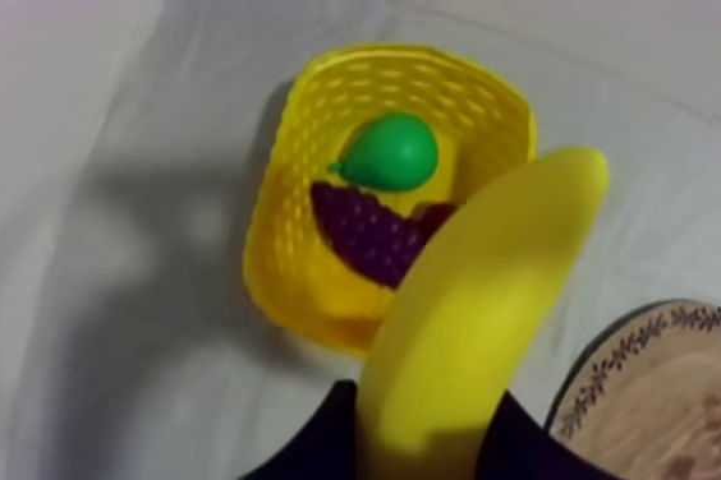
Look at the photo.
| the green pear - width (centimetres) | 7.2 |
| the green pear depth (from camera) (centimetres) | 41.4 |
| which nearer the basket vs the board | basket |
